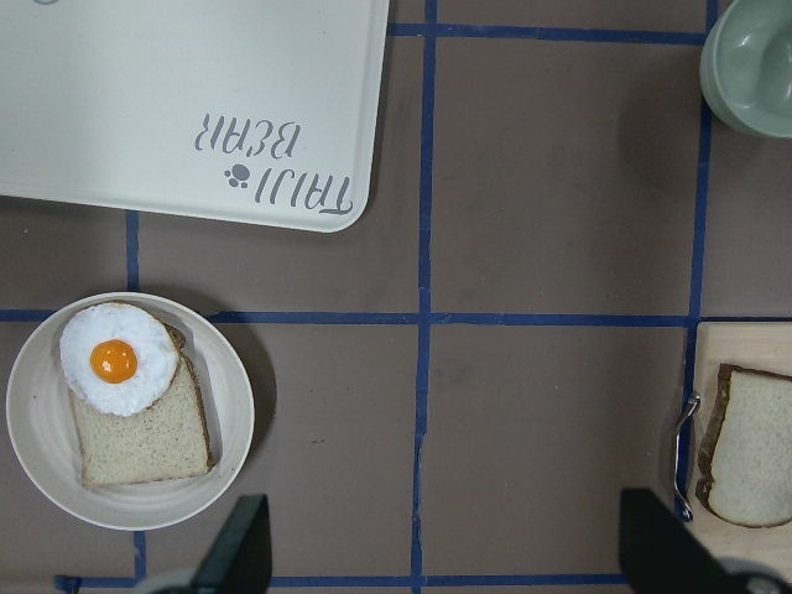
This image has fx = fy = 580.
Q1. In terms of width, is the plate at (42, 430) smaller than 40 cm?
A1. yes

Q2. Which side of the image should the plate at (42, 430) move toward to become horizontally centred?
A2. right

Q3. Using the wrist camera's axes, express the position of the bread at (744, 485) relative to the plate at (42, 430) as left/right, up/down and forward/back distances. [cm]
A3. right 59.6, then down 5.1, then forward 1.4

